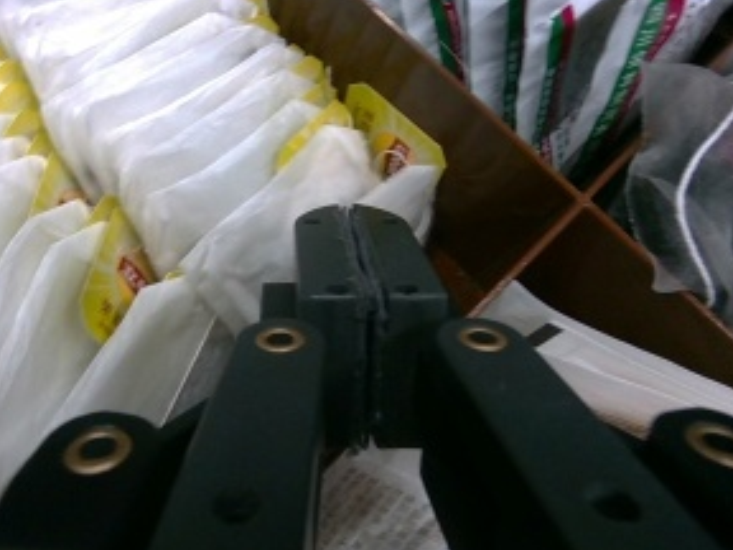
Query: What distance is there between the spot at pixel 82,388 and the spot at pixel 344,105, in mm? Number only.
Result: 90
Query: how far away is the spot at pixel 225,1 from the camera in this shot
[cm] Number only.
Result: 12.9
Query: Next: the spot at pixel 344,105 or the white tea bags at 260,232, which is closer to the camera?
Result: white tea bags at 260,232
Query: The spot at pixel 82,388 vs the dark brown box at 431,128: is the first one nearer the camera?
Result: Yes
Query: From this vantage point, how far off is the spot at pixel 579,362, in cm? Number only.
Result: 10.0
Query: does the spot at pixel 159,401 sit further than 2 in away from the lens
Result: Yes
